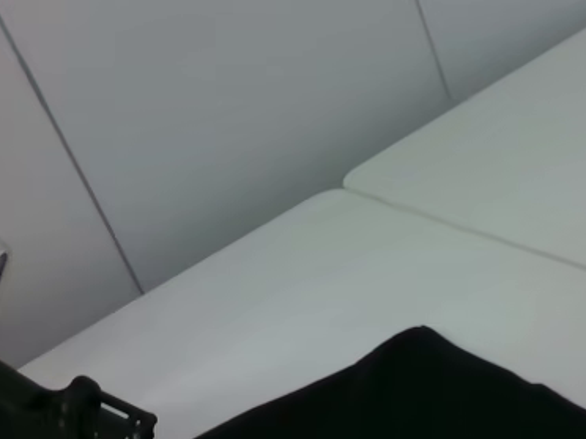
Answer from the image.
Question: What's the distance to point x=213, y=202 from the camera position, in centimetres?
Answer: 96.3 cm

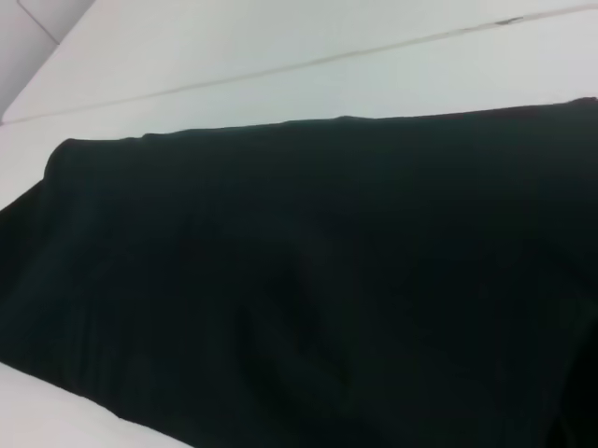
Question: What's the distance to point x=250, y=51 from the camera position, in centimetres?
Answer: 52.0 cm

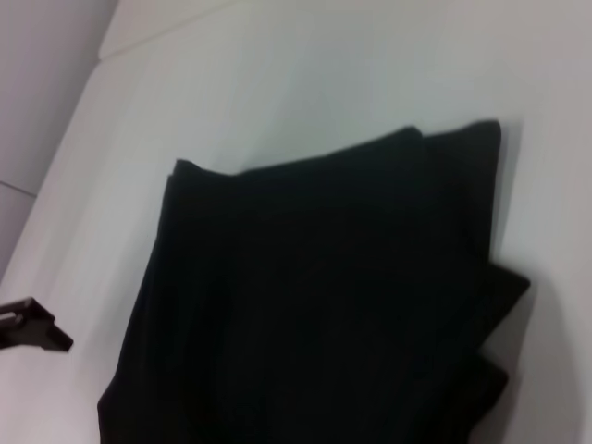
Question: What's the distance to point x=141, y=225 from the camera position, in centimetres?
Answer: 51.1 cm

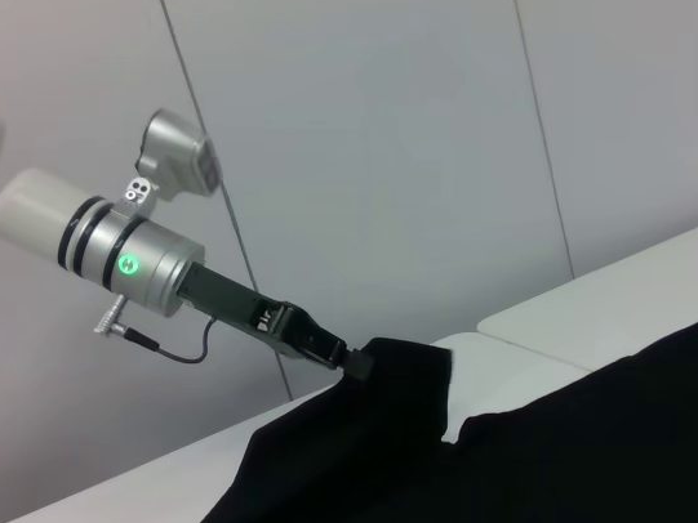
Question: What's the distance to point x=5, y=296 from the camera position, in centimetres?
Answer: 78.5 cm

